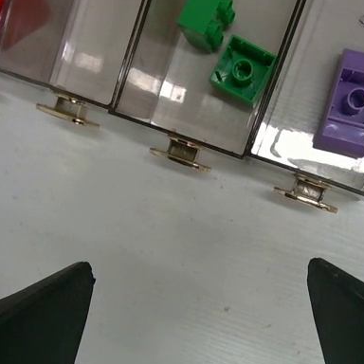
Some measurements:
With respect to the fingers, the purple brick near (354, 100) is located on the right.
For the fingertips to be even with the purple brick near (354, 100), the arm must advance 0.12 m.
